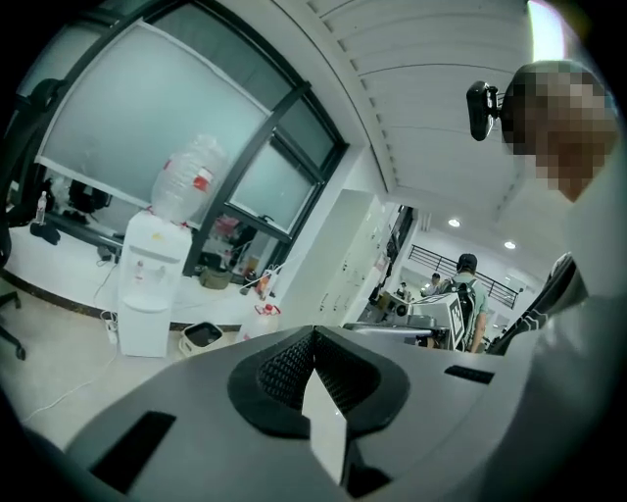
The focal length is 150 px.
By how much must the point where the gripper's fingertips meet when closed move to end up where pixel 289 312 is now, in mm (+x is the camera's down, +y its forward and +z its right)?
(582, 1380, -252)

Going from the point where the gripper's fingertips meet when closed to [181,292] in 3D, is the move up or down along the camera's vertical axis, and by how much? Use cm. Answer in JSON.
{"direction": "down", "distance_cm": 23.3}

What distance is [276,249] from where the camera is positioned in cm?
185.8

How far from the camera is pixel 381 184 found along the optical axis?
232.6 centimetres

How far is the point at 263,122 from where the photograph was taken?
105.9 centimetres

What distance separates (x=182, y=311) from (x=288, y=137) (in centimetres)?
175.4

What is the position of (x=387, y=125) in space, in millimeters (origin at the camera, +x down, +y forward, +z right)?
(-1678, 1474, 992)

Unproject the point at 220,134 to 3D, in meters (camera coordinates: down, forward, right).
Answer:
(-0.947, 0.885, -0.735)

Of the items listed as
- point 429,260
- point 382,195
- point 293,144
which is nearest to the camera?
point 293,144

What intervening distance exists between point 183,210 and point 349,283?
1.594 m

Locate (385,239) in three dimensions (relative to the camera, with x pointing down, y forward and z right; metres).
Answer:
(-0.187, 2.032, 1.071)

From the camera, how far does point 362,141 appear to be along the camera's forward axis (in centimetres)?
163.6

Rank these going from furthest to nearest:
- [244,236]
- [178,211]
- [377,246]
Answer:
1. [377,246]
2. [244,236]
3. [178,211]

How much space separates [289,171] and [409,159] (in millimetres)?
1848

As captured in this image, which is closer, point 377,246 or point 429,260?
point 377,246

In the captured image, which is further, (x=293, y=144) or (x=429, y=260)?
(x=429, y=260)

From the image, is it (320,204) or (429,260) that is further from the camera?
(429,260)

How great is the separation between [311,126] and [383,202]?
1883 millimetres

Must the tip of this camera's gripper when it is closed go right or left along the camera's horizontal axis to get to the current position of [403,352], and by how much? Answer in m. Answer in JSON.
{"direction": "right", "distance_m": 0.036}

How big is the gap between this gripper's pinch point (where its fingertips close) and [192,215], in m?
0.854

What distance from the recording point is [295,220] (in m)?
1.759

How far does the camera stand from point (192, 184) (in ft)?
1.699

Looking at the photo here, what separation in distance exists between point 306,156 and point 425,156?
1695mm

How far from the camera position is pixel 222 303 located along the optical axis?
1.100 m

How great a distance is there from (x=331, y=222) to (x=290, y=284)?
0.815 meters

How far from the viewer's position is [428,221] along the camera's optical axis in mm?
6260

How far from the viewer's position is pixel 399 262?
668.3cm
